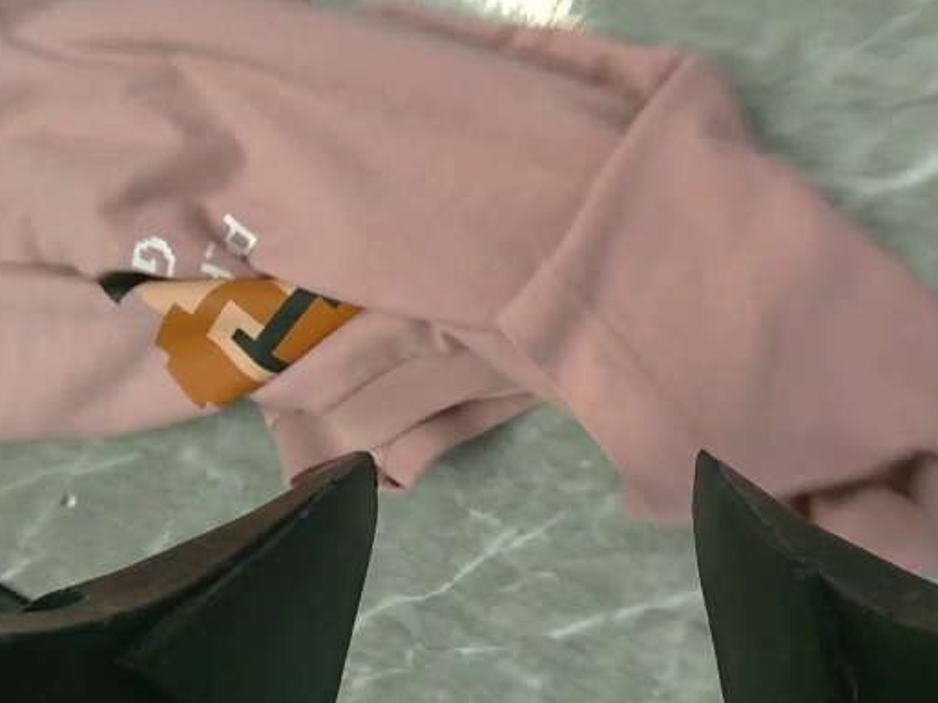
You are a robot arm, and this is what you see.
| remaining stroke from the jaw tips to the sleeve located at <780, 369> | 6 cm |
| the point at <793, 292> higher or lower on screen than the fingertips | higher |
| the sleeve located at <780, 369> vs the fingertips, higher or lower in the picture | higher |
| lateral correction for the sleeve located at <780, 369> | right |
